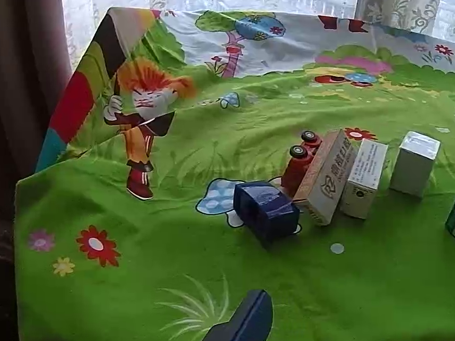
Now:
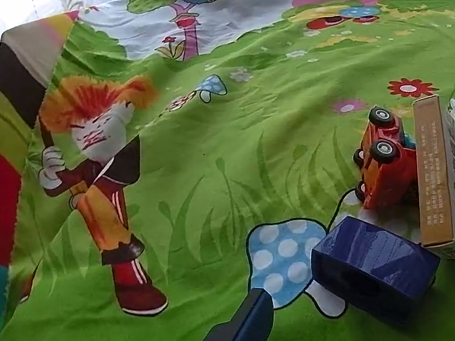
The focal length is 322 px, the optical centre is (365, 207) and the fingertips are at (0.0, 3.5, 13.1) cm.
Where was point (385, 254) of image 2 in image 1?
[268, 195]
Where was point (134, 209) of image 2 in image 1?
[156, 148]
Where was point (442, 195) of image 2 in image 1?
[313, 177]
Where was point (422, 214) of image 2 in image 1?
[300, 186]
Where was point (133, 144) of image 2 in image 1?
[169, 116]
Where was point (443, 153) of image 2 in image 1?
[326, 157]
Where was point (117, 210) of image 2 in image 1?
[146, 144]
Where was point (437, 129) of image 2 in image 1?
[330, 146]
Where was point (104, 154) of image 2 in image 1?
[148, 115]
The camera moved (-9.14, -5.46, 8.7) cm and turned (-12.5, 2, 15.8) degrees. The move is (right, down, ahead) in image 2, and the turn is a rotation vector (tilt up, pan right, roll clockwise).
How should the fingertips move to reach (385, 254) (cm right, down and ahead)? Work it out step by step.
Same point in image 1: (268, 195)
Lens distortion: small
Without the rotation = (268, 195) rotated by (12.5, -2, -15.8) degrees = (244, 153)
Disparity in x = 244 - 385 = -141 px
Pixels from centre = 244 - 365 = -121 px
Depth = (focal length · move right - pixels from centre · move ahead) / disparity = (322 · (-9.14) - (-121) · 8.7) / (-141) = (-2943.08 - (-1052.7)) / (-141) = -1890.38 / (-141) = 13.4 cm
Right of the camera = (x - centre x) · depth / focal length = (385 - 365) · 13.4 / 322 = 0.8 cm
Down from the camera = (y - centre y) · depth / focal length = (254 - 207) · 13.4 / 322 = 2.0 cm
Offset = (right, down, depth) - fingertips = (0.8, 2.0, 13.4) - (0.0, 3.5, 13.1) = (0.8, -1.5, 0.3) cm
Is that point where the fingertips would close? maybe
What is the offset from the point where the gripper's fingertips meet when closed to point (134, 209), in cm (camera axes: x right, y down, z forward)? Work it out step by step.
Same point in image 1: (156, 148)
Lens distortion: large, but it mostly cancels out here
Without the rotation = (156, 148) rotated by (12.5, -2, -15.8) degrees = (111, 137)
Disparity in y = 137 - 209 = -72 px
Pixels from centre = 137 - 207 = -70 px
Depth = (focal length · move down - pixels from centre · move ahead) / disparity = (322 · (-5.46) - (-70) · 8.7) / (-72) = (-1758.12 - (-609)) / (-72) = -1149.12 / (-72) = 16.0 cm
Right of the camera ≈ -14.2 cm
Down from the camera ≈ 0.1 cm
Offset = (right, down, depth) - fingertips = (-14.2, 0.1, 16.0) - (0.0, 3.5, 13.1) = (-14.2, -3.4, 2.9) cm
Is that point where the fingertips would close? no
